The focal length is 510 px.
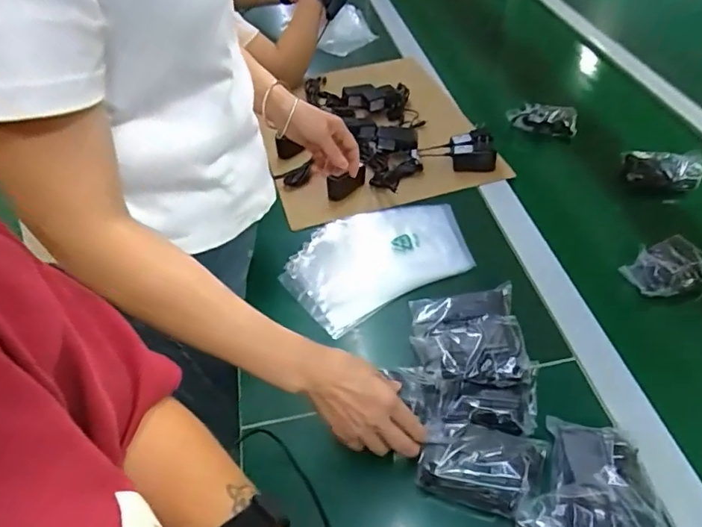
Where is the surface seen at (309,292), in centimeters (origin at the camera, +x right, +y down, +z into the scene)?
(-5.6, 4.0, 71.0)

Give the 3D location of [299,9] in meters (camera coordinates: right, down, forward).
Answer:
(-0.112, -0.559, 1.127)

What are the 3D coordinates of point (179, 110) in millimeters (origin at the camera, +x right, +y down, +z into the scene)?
(-159, -142, 482)

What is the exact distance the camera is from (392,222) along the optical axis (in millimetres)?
789

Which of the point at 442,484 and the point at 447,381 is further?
the point at 447,381

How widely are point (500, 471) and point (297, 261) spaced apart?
1.320 feet

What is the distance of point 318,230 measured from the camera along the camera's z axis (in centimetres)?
78.2

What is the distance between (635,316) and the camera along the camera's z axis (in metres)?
0.945

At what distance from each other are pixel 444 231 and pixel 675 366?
22.81 inches

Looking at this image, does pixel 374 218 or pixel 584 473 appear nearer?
pixel 584 473

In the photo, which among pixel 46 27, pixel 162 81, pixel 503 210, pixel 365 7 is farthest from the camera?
pixel 365 7

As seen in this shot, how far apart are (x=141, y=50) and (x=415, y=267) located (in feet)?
1.435

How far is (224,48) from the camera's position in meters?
0.480

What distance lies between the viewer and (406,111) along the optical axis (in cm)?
98.3

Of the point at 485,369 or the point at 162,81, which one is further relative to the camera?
the point at 485,369

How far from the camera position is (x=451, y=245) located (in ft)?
2.431

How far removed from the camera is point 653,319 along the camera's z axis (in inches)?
36.78

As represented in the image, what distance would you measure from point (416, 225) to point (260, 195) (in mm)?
252

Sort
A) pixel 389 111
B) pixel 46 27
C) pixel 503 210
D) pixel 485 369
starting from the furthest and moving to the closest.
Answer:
pixel 389 111 → pixel 503 210 → pixel 485 369 → pixel 46 27

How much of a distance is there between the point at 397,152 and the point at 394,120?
0.457 ft

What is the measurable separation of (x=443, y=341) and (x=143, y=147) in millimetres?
369

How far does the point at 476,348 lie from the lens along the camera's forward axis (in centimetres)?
55.4

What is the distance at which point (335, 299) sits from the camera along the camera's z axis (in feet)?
2.362
